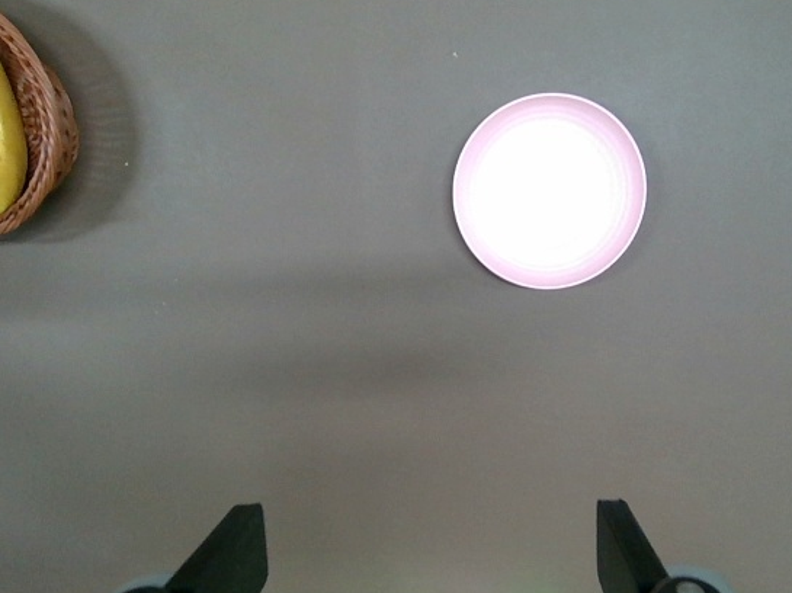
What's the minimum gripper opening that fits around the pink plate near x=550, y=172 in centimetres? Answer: The span of the pink plate near x=550, y=172 from edge to edge is 19.6 centimetres.
